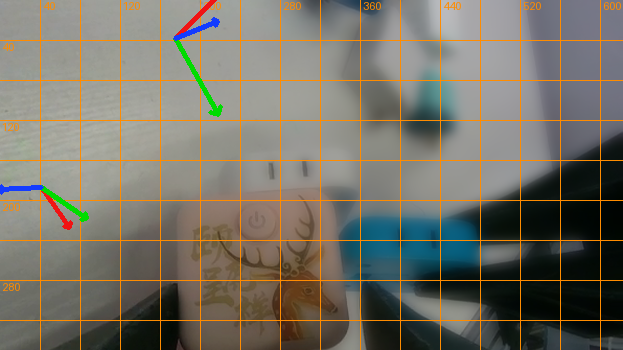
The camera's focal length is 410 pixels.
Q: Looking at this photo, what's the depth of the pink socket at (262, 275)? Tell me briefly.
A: Looks like 13.3 cm.
